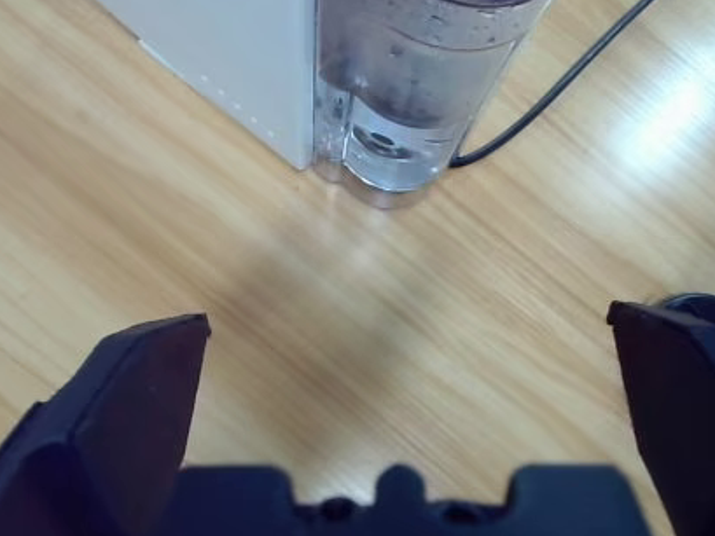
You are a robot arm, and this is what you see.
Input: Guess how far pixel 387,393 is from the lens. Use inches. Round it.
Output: 12 in
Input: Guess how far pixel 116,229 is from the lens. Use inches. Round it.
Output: 12 in
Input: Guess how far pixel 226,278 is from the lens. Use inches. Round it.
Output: 12 in
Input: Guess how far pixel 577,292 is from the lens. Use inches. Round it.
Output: 13 in
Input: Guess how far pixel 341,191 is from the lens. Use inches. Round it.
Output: 13 in
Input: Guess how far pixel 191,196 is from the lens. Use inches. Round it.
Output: 13 in
